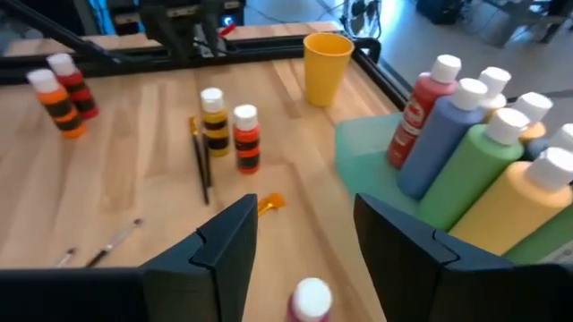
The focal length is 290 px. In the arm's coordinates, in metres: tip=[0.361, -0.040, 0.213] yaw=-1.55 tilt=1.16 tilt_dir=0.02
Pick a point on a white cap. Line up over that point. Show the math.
White cap: at (313, 294)
Where the gripper would land: (299, 313)
Offset right in the picture ≈ 0.010 m
Offset up in the picture ≈ 0.012 m
Picture right, in the arm's axes = (cos(yaw), sin(yaw)) = (cos(-1.55), sin(-1.55)) = (0.021, -1.000)
Picture up, in the arm's axes = (-sin(yaw), cos(yaw)) = (1.000, 0.021)
Move = offset right × picture right + offset up × picture up = 0.010 × (0.021, -1.000) + 0.012 × (1.000, 0.021) = (0.012, -0.010) m
New position = tip + move = (0.361, -0.040) + (0.012, -0.010) = (0.373, -0.050) m
Length of the move = √(0.012² + (-0.010)²) = 0.016 m
Lined up to begin with (within 0.02 m)? 0.016 < 0.02, so yes
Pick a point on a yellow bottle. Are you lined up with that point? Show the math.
Yellow bottle: at (213, 112)
Where the gripper would land: (299, 313)
Offset right in the picture ≈ -0.102 m
Offset up in the picture ≈ 0.242 m
Picture right, in the arm's axes = (cos(yaw), sin(yaw)) = (cos(-1.55), sin(-1.55)) = (0.021, -1.000)
Picture up, in the arm's axes = (-sin(yaw), cos(yaw)) = (1.000, 0.021)
Move = offset right × picture right + offset up × picture up = -0.102 × (0.021, -1.000) + 0.242 × (1.000, 0.021) = (0.240, 0.107) m
New position = tip + move = (0.361, -0.040) + (0.240, 0.107) = (0.601, 0.067) m
Length of the move = √(0.240² + 0.107²) = 0.263 m
Lined up (within 0.02 m)? 0.263 ≥ 0.02, so no
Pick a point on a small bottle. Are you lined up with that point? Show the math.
Small bottle: at (457, 113)
Where the gripper would land: (299, 313)
Offset right in the picture ≈ 0.168 m
Offset up in the picture ≈ 0.180 m
Picture right, in the arm's axes = (cos(yaw), sin(yaw)) = (cos(-1.55), sin(-1.55)) = (0.021, -1.000)
Picture up, in the arm's axes = (-sin(yaw), cos(yaw)) = (1.000, 0.021)
Move = offset right × picture right + offset up × picture up = 0.168 × (0.021, -1.000) + 0.180 × (1.000, 0.021) = (0.184, -0.164) m
New position = tip + move = (0.361, -0.040) + (0.184, -0.164) = (0.545, -0.204) m
Length of the move = √(0.184² + (-0.164)²) = 0.246 m
Lined up (within 0.02 m)? 0.246 ≥ 0.02, so no
